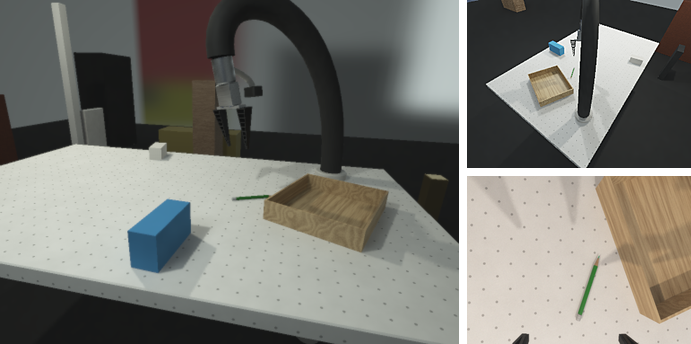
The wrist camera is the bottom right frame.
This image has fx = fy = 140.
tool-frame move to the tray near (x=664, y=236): 0.17 meters right, then 0.08 meters up, then 0.15 meters forward
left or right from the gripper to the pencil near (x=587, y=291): Right
